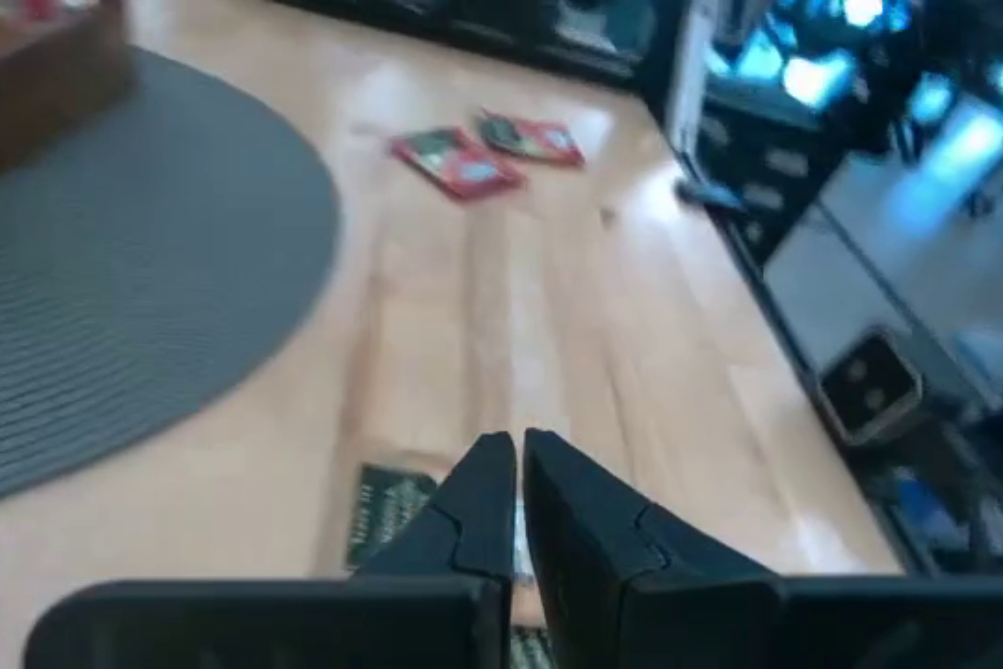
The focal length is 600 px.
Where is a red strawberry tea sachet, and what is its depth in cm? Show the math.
Position in the image: (535, 140)
Endpoints: (478, 127), (578, 147)
Span in the image = √((578 − 478)² + (147 − 127)²) = 102 px
Physical span ≈ 8.0 cm
Depth = focal length × physical span ÷ span in the image = 600 × 8.0 ÷ 102 = 47.1 cm
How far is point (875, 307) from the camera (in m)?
1.957
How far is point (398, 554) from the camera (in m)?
0.063
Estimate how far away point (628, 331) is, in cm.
31.1
